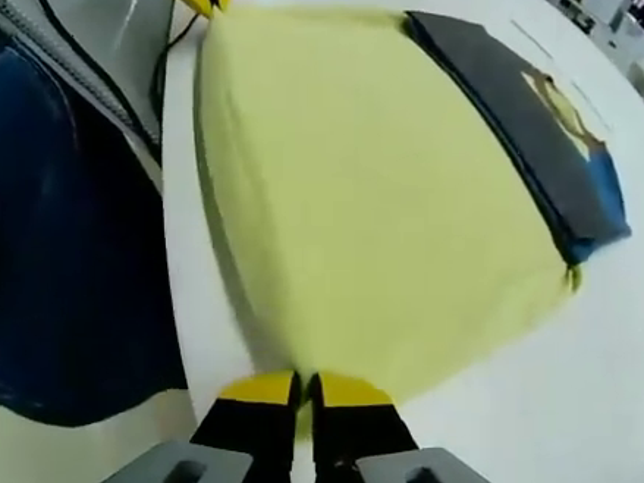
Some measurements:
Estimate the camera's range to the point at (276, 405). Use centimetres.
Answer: 8.3 cm
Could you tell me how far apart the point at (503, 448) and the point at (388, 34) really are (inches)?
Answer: 14.3 in
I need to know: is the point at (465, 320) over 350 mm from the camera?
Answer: nope
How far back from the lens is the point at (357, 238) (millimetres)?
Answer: 169 mm
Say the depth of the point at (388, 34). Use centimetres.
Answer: 26.7 cm
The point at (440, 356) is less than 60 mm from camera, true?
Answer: nope
